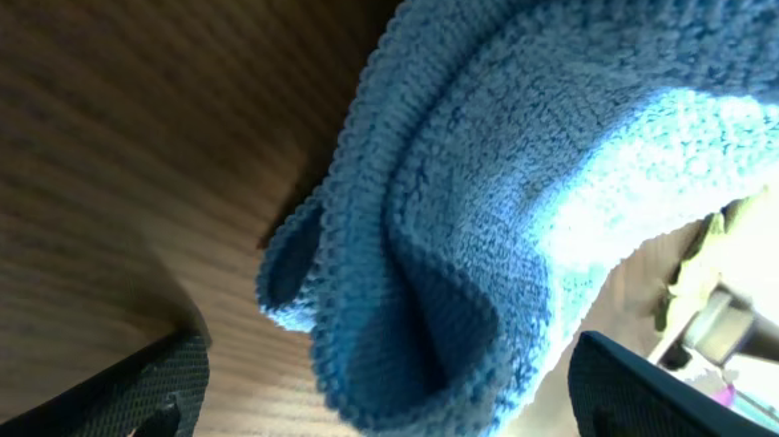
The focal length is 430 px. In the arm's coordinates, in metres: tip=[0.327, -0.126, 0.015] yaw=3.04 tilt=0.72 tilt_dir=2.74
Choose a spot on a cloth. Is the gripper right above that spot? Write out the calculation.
Cloth: pixel (580, 105)
Spot straight below the gripper: (311, 277)
Gap right in the picture ≈ 0.049 m
Gap up in the picture ≈ 0.047 m
Picture right, in the arm's axes = (cos(yaw), sin(yaw)) = (cos(3.04), sin(3.04)) = (-0.995, 0.101)
Picture up, in the arm's axes = (-sin(yaw), cos(yaw)) = (-0.101, -0.995)
Move = gap right × picture right + gap up × picture up = 0.049 × (-0.995, 0.101) + 0.047 × (-0.101, -0.995) = (-0.054, -0.042) m
Goal = tip + move = (0.327, -0.126) + (-0.054, -0.042) = (0.273, -0.168) m
Distance to move = √((-0.054)² + (-0.042)²) = 0.068 m
Lined up (within 0.02 m)? 0.068 ≥ 0.02, so no
